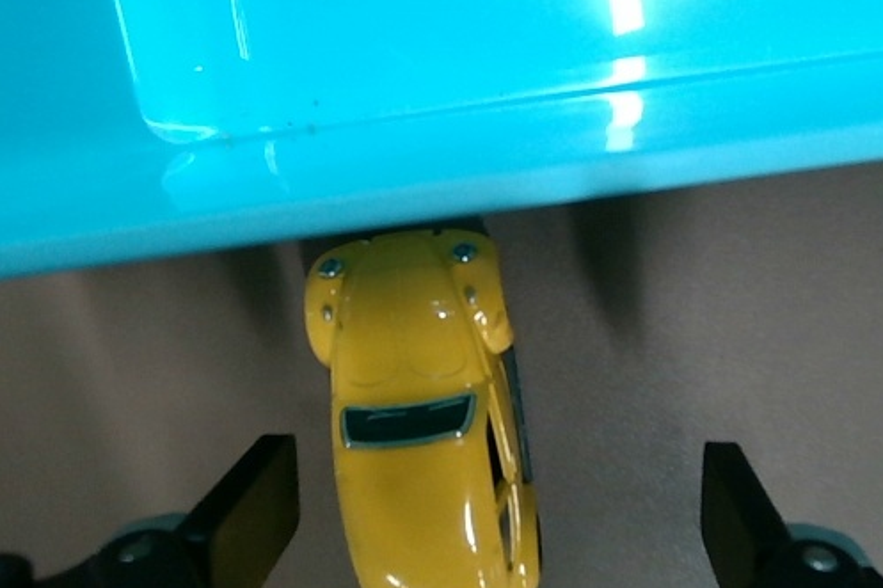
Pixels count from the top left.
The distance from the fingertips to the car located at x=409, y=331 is 4.2cm.
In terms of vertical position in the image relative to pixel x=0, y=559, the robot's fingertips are further up.
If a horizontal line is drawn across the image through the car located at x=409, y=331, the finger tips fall below it.
